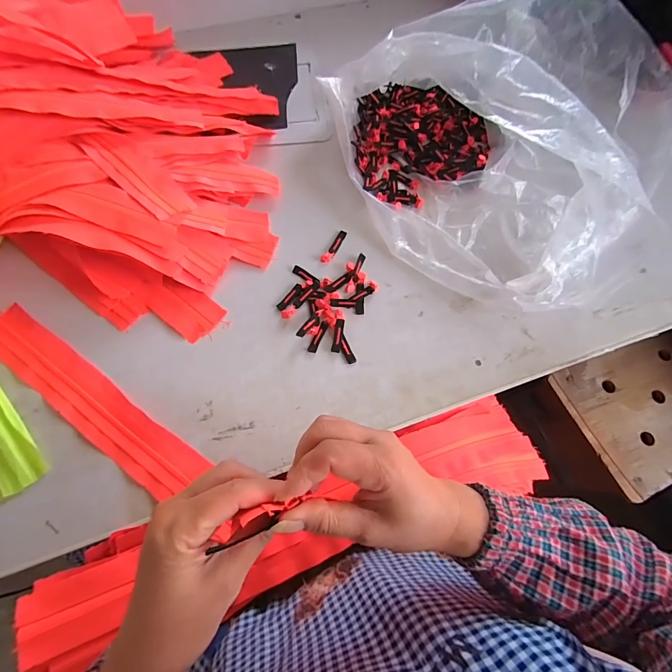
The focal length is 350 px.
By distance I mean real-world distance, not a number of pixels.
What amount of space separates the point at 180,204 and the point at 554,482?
3.075 ft

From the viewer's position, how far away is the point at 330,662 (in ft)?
0.876

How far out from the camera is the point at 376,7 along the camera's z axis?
0.803 m

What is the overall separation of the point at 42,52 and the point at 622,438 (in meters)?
1.114

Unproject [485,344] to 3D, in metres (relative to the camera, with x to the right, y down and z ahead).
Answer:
(0.206, 0.012, 0.479)

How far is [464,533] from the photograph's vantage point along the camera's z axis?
9.56 inches

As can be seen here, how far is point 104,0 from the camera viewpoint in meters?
0.584

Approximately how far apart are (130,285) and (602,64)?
2.853ft

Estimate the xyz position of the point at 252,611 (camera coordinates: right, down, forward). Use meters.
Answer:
(-0.091, 0.302, 0.382)

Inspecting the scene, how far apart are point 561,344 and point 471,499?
331 mm

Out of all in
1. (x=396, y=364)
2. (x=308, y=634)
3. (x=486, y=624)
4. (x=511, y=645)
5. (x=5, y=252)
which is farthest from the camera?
(x=5, y=252)

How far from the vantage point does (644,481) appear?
2.001ft

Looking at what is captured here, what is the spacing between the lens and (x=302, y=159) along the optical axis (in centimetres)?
61.4

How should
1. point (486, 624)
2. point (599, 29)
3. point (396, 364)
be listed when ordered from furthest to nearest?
1. point (599, 29)
2. point (396, 364)
3. point (486, 624)

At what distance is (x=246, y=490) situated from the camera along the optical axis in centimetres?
21.3

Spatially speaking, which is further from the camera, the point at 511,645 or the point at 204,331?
the point at 204,331

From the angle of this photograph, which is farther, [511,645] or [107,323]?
[107,323]

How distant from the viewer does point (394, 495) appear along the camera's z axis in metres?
0.210

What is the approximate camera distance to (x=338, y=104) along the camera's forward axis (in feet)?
1.781

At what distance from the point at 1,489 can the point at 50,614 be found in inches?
5.70

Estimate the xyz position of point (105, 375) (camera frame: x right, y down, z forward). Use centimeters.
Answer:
(-29.4, 5.0, 44.5)

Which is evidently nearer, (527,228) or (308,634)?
(308,634)

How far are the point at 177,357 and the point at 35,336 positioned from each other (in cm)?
19.2
